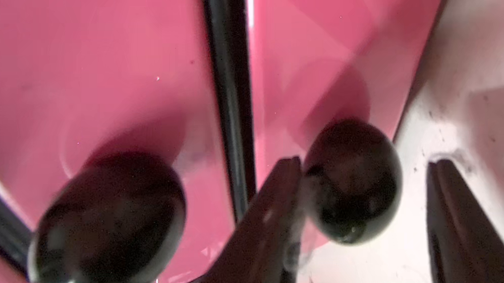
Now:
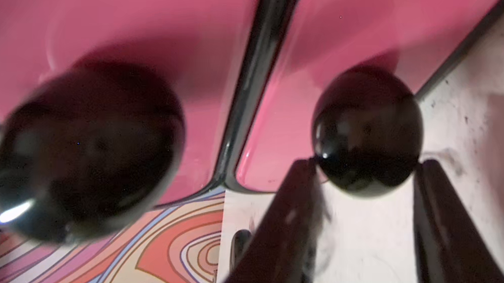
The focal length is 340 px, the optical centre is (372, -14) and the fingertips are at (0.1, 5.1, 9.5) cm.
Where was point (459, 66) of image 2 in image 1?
[423, 88]
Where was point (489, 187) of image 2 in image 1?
[493, 174]
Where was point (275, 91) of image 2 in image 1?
[261, 148]
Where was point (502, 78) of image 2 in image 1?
[465, 83]
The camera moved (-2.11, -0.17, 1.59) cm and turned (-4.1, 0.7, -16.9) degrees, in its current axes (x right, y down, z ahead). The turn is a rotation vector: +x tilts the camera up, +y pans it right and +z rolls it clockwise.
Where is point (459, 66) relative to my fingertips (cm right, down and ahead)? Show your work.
Same point in image 1: (423, 88)
Lens distortion: small
Without the rotation = (423, 88) rotated by (4.1, -0.7, 16.9) degrees = (390, 72)
Disparity in x = 390 - 459 = -69 px
Pixels from centre = 390 - 372 = 18 px
Depth = (focal length * move right - pixels from centre * move ahead) / disparity = (340 * (-2.11) - 18 * 1.59) / (-69) = (-717.4 - 28.62) / (-69) = -746.02 / (-69) = 10.8 cm
Right of the camera = (x - centre x) * depth / focal length = (459 - 372) * 10.8 / 340 = 2.8 cm
Down from the camera = (y - centre y) * depth / focal length = (66 - (-14)) * 10.8 / 340 = 2.5 cm
From the fingertips = (right, down, depth) - fingertips = (2.8, 2.5, 10.8) - (0.1, 5.1, 9.5) = (2.7, -2.6, 1.3) cm
Between the fingers? no
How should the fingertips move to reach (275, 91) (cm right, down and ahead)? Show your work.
Same point in image 1: (261, 148)
Lens distortion: small
Without the rotation = (261, 148) rotated by (4.1, -0.7, 16.9) degrees = (222, 82)
Disparity in x = 222 - 275 = -53 px
Pixels from centre = 222 - 372 = -150 px
Depth = (focal length * move right - pixels from centre * move ahead) / disparity = (340 * (-2.11) - (-150) * 1.59) / (-53) = (-717.4 - (-238.5)) / (-53) = -478.9 / (-53) = 9.0 cm
Right of the camera: about -2.6 cm
Down from the camera: about 2.6 cm
From the fingertips = (right, down, depth) - fingertips = (-2.6, 2.6, 9.0) - (0.1, 5.1, 9.5) = (-2.7, -2.5, -0.5) cm
Between the fingers? no
